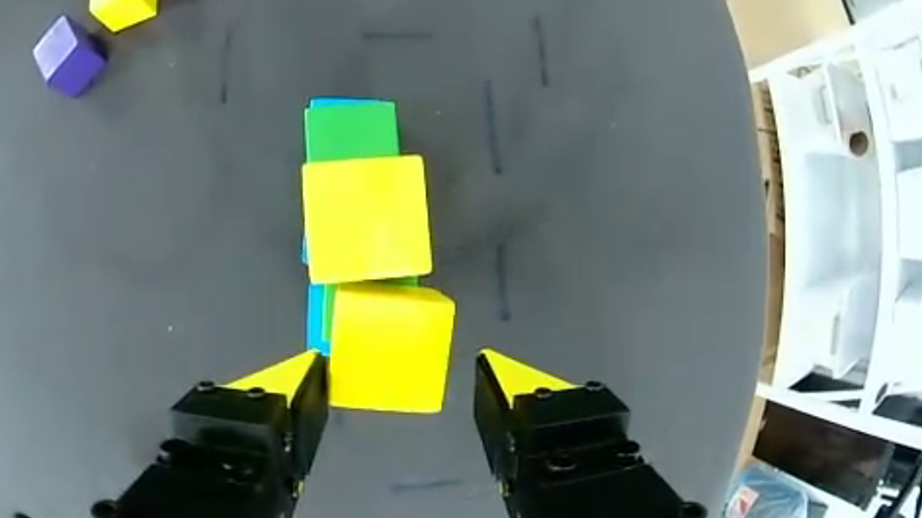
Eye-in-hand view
the yellow cube located at (391, 329) span across ... 29 mm
the green cube located at (352, 131) observed depth ... 130 mm
the yellow cube located at (391, 329) depth value ... 98 mm
